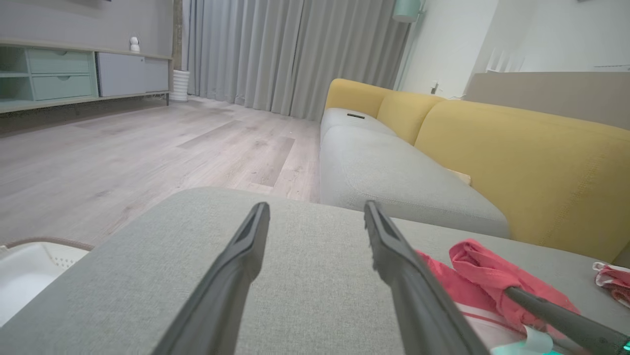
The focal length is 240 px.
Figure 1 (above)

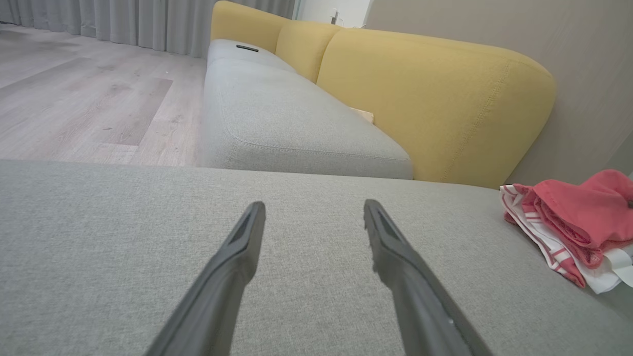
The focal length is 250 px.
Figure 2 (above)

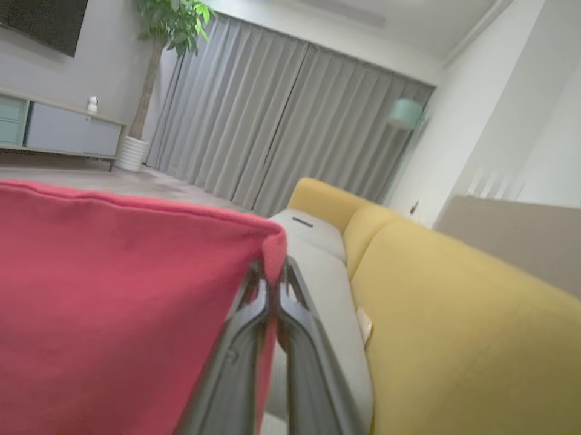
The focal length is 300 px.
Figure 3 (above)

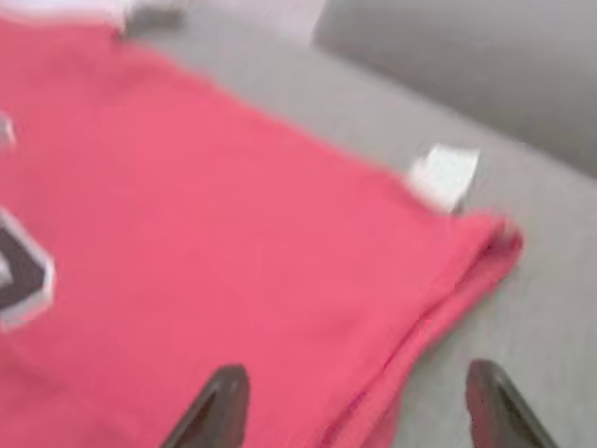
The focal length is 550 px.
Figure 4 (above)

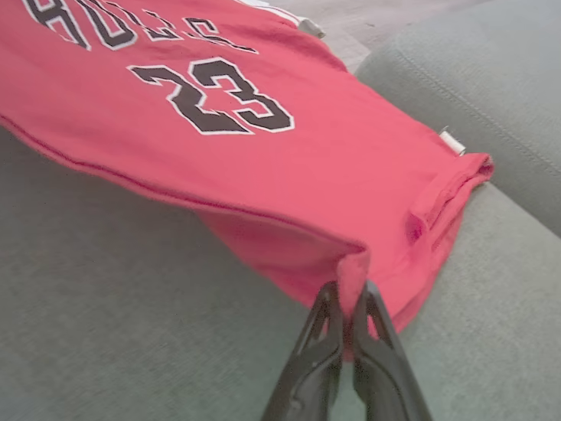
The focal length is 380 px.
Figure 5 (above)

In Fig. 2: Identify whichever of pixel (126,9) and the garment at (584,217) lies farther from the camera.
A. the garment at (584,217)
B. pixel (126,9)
B
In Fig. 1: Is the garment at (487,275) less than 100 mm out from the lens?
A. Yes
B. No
B
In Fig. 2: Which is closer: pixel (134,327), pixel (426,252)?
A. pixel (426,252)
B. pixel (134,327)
B
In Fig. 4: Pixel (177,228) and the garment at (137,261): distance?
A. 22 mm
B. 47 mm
A
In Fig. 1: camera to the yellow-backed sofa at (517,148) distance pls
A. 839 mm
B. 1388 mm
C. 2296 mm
A
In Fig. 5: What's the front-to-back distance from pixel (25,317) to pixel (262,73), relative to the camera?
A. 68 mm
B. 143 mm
B
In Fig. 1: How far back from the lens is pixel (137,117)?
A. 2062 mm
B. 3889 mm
A
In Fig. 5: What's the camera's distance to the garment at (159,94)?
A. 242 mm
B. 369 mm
A
